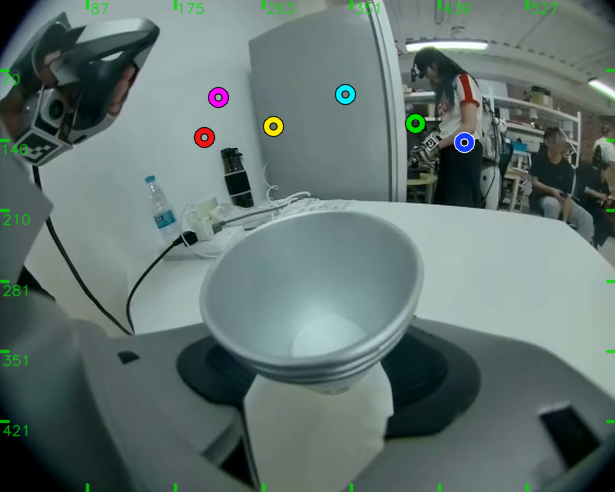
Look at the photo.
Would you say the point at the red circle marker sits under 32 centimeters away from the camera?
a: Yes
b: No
b
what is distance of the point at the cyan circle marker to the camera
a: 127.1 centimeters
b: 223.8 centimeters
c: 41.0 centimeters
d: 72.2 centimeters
c
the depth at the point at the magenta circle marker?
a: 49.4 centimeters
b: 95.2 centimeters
a
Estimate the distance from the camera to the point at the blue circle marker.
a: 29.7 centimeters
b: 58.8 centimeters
b
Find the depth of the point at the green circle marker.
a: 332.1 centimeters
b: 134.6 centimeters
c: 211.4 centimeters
c
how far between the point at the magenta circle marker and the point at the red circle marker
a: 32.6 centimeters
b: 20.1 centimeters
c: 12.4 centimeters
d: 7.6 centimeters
b
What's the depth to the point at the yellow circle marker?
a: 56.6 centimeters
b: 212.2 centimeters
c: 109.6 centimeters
a
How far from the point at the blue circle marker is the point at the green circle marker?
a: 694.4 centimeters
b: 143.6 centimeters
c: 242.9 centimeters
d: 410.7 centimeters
c
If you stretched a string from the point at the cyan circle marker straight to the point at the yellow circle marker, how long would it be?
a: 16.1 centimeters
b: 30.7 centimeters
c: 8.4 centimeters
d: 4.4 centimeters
b
